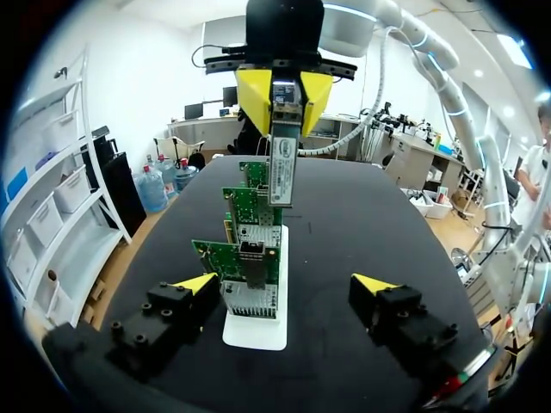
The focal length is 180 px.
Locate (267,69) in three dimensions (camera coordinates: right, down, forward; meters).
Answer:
(-0.010, -0.081, 0.081)

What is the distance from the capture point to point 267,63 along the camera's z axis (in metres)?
0.118

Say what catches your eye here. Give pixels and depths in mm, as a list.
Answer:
- white holder (258, 331): 190 mm
- module (281, 169): 89 mm

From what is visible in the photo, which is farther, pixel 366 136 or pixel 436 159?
pixel 366 136

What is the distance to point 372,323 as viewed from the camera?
0.063 metres

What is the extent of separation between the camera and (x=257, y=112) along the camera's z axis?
0.078 metres

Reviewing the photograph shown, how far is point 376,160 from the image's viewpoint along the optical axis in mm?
2141

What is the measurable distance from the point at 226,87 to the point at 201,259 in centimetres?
285.5

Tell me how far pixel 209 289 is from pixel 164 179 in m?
1.974

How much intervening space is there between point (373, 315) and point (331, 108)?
300.4cm

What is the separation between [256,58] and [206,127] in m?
3.218

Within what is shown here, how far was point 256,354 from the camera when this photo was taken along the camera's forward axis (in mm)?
168

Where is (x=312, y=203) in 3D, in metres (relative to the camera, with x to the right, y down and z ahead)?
(0.068, -0.016, 0.434)

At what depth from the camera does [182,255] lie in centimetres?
28.5

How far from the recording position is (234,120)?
2080mm

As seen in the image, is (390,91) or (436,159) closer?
(436,159)

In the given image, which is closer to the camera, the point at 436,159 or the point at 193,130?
the point at 436,159

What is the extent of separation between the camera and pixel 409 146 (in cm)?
147.7
